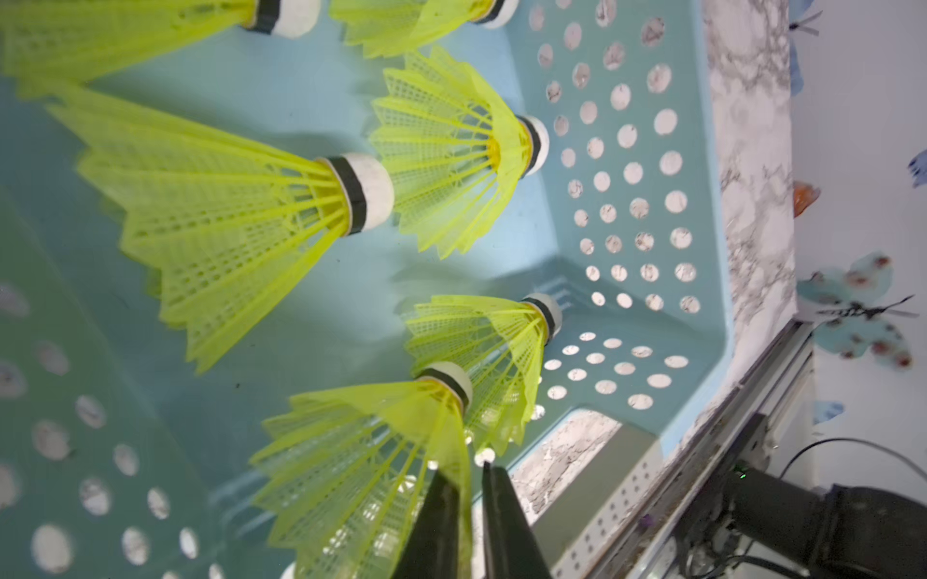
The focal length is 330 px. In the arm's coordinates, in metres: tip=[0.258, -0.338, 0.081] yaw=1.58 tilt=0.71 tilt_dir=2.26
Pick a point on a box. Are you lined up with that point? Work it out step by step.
Box: at (321, 321)
Where the gripper would land if lowered vertically: (468, 479)
Error right in the image ≈ -0.029 m
Error up in the image ≈ 0.038 m
Image right, in the arm's axes = (cos(yaw), sin(yaw)) = (cos(1.58), sin(1.58)) = (-0.009, 1.000)
Image up, in the arm's axes = (-sin(yaw), cos(yaw)) = (-1.000, -0.009)
Move = error right * image right + error up * image up = -0.029 * (-0.009, 1.000) + 0.038 * (-1.000, -0.009) = (-0.038, -0.029) m
New position = tip + move = (0.258, -0.338) + (-0.038, -0.029) = (0.220, -0.367) m
Length of the move = sqrt((-0.038)^2 + (-0.029)^2) = 0.048 m
Lined up (within 0.02 m)? 0.048 >= 0.02, so no
